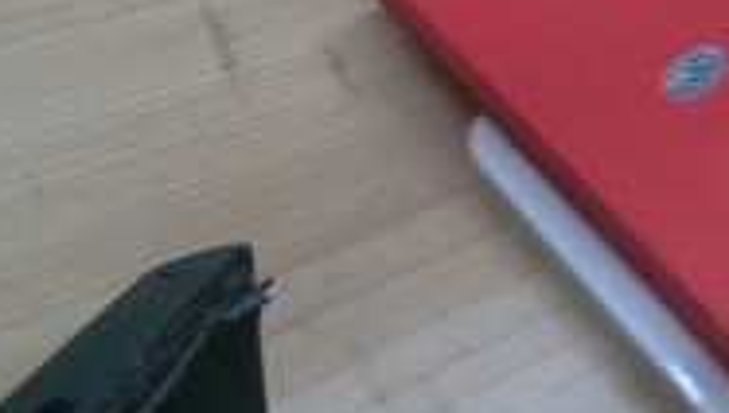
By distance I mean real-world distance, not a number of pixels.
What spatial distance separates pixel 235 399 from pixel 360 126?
9.4 centimetres

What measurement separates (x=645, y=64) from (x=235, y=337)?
0.095 metres

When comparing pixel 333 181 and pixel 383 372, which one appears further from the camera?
pixel 333 181

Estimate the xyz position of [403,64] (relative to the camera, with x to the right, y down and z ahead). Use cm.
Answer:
(0.9, -3.0, 18.2)

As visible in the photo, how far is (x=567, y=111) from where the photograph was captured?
143 mm

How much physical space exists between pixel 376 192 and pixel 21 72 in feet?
0.270

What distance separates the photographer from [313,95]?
180 mm

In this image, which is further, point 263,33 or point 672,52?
point 263,33

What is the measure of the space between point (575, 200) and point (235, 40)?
0.286ft

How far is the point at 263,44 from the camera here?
189 millimetres

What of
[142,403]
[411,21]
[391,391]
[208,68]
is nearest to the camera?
[142,403]

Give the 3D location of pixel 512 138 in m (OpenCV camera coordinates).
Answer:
(0.027, -0.012, 0.151)

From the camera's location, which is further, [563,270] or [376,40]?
[376,40]

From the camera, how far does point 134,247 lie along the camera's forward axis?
163mm

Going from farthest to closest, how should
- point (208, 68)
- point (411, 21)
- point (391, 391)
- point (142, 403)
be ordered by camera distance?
point (208, 68)
point (411, 21)
point (391, 391)
point (142, 403)

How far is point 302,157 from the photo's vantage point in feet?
0.560

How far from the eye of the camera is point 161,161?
0.569 ft

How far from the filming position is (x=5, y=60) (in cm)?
19.3

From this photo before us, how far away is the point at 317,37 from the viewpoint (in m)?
0.189

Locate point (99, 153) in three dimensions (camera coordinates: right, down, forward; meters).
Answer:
(-0.051, -0.010, 0.176)

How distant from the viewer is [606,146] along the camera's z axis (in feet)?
0.453

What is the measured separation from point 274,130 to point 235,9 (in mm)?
37

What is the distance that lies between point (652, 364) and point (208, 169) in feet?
0.303
